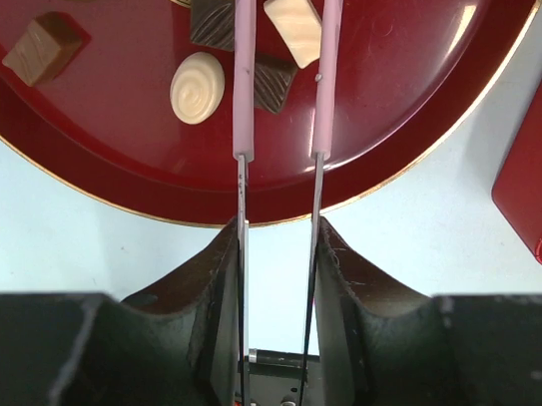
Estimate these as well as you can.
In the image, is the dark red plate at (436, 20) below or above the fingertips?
above

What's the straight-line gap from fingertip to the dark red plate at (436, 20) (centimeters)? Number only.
12.6

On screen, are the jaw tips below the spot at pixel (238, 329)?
no

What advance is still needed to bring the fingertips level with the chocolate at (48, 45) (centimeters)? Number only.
9.0

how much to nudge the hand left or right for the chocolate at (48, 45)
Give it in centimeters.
left by 11.5

